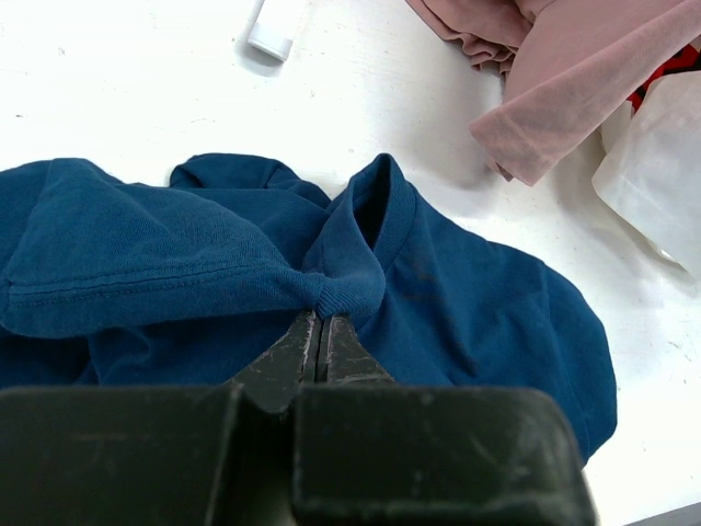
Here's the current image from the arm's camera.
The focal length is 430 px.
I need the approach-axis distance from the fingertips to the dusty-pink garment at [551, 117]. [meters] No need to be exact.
0.16
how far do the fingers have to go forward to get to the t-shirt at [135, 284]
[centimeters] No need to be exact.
1
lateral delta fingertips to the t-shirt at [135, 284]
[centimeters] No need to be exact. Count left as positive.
+7
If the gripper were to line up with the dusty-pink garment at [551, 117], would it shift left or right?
right
